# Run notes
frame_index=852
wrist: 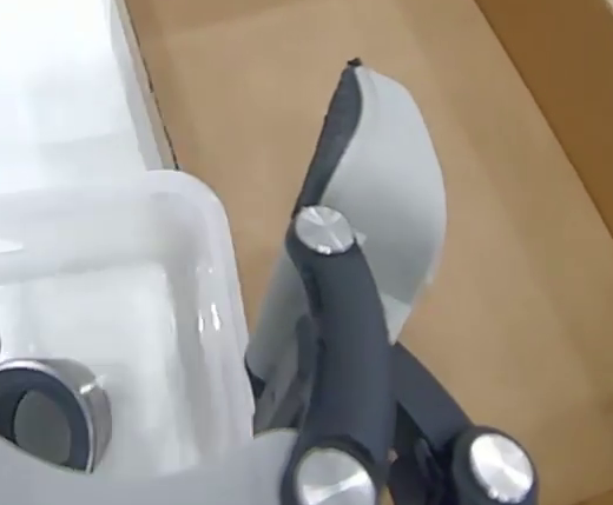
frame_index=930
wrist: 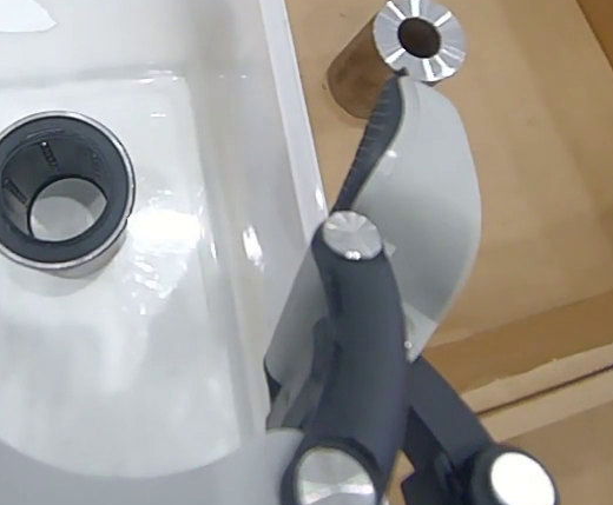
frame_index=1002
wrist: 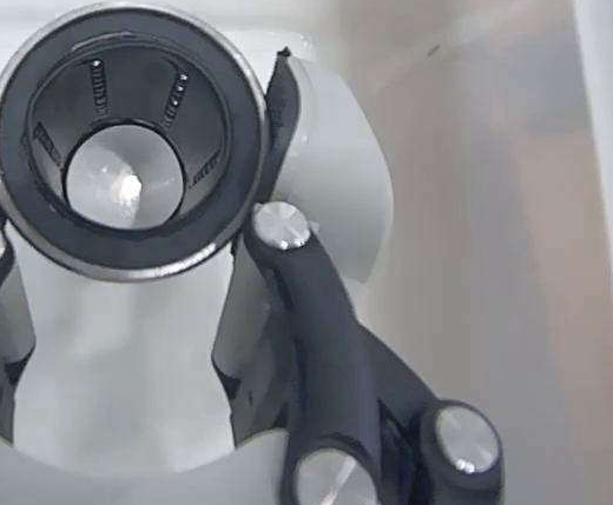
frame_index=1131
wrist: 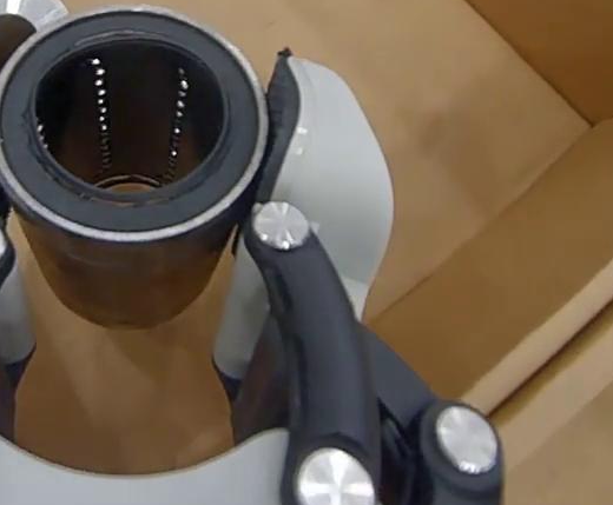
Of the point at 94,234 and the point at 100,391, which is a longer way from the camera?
The point at 100,391
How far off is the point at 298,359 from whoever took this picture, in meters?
Approximately 0.079m
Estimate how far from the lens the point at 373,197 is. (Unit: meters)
Approximately 0.105m
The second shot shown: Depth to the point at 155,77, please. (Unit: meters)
Approximately 0.242m
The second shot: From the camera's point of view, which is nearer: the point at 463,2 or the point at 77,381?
The point at 77,381
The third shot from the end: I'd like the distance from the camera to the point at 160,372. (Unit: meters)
Approximately 0.240m
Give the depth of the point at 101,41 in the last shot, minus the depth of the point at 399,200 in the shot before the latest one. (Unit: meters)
-0.067m
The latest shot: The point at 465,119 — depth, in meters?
Approximately 0.192m
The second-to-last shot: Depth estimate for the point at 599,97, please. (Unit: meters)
Approximately 0.106m
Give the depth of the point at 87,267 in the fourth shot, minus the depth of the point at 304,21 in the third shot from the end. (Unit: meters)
-0.166m
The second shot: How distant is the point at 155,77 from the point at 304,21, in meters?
Approximately 0.079m
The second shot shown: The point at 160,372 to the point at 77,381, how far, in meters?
Approximately 0.034m
